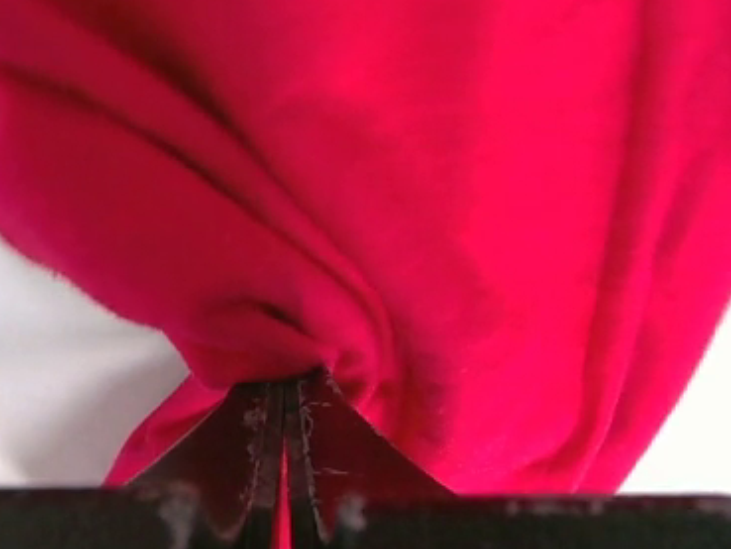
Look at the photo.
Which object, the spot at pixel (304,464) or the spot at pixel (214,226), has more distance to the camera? The spot at pixel (214,226), it's more distant.
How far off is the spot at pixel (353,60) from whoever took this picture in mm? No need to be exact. It's about 110 mm away.
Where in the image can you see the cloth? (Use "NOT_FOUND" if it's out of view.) (446,137)
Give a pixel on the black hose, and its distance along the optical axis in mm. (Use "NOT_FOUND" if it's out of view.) NOT_FOUND
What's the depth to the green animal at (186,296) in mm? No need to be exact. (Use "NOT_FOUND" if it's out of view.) NOT_FOUND
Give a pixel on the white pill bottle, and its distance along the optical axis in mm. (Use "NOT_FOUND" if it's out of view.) NOT_FOUND
